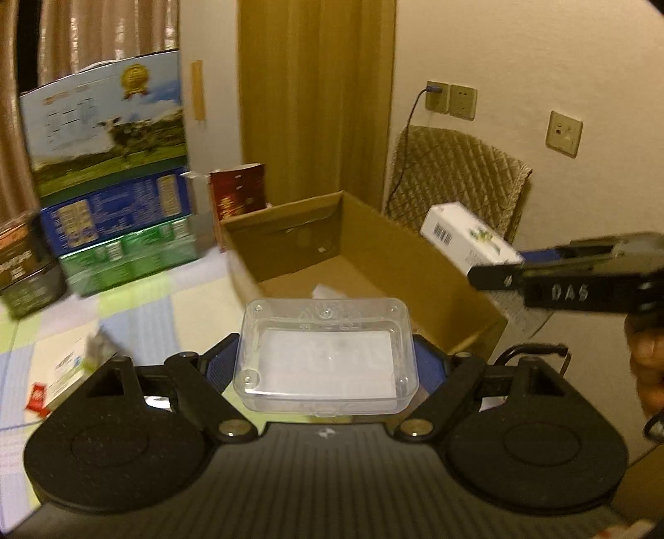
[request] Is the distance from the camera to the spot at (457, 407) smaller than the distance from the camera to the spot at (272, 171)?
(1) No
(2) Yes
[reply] 2
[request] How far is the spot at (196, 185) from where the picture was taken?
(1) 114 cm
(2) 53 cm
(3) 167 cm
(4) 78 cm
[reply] 2
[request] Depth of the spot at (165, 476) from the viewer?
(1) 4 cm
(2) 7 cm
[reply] 1
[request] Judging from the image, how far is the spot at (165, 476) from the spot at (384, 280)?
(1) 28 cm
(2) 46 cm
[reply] 2
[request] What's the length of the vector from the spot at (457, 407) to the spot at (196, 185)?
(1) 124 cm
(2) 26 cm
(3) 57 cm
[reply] 3
